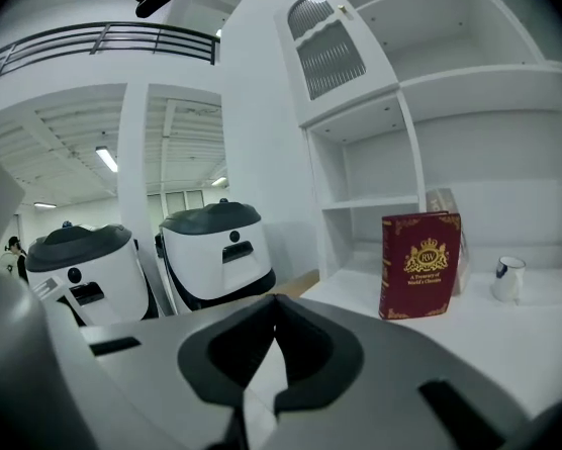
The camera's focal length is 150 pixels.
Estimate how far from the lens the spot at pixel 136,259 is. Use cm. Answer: 53.9 cm
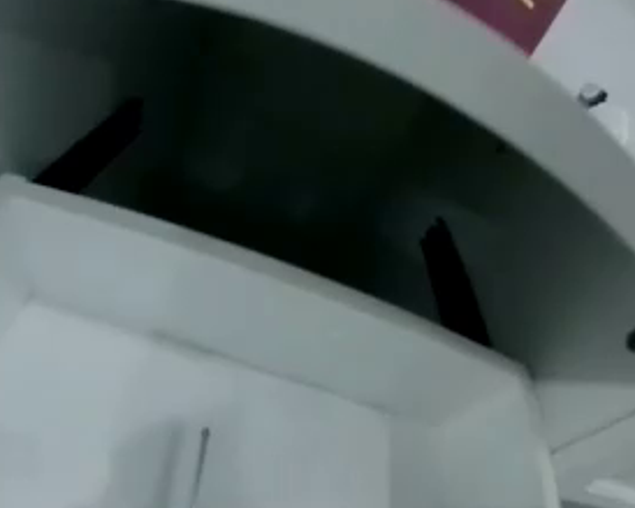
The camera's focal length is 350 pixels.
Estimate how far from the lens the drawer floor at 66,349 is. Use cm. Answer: 15.2 cm
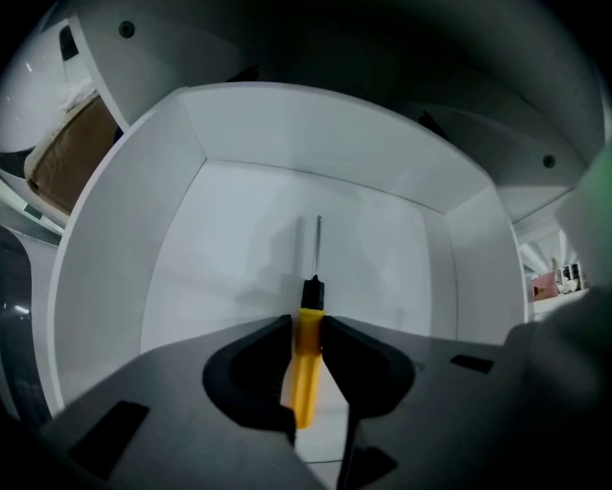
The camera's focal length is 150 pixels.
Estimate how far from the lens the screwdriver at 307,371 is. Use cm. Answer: 9.5 cm
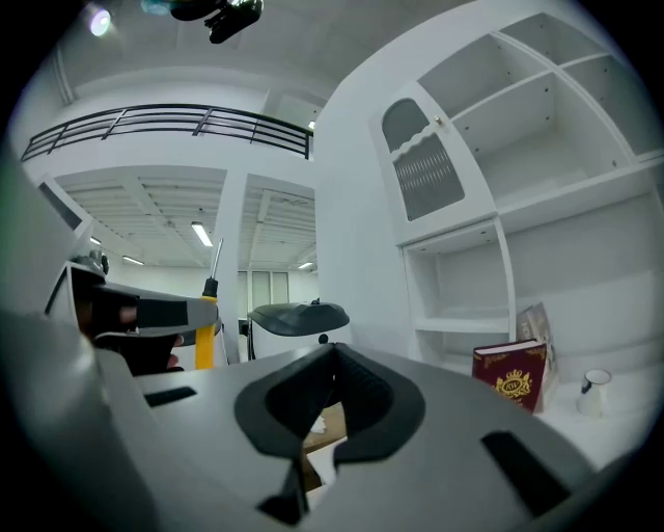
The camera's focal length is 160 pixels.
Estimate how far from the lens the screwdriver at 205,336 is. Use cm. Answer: 12.0 cm
